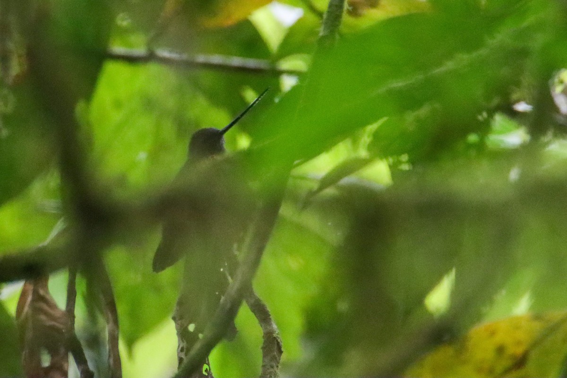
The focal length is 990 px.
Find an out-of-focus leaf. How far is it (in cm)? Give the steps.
Pixel: (337, 175)
Opposite edges: (304, 202), (367, 158)
Size in pixels = √((367 − 304)² + (202 − 158)²) = 77 px
Actual size ≈ 3.3 cm
Depth = focal length × actual size / size in pixels = 990 × 3.3 / 77 = 42.4 cm
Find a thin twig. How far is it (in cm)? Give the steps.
Pixel: (198, 60)
Opposite edges: (107, 52), (304, 71)
Size in pixels = √((304 − 107)² + (71 − 52)²) = 198 px
Actual size ≈ 10.5 cm
Depth = focal length × actual size / size in pixels = 990 × 10.5 / 198 = 52.5 cm
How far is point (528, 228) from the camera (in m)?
0.427
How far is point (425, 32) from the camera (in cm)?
34.7
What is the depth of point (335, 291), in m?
0.469
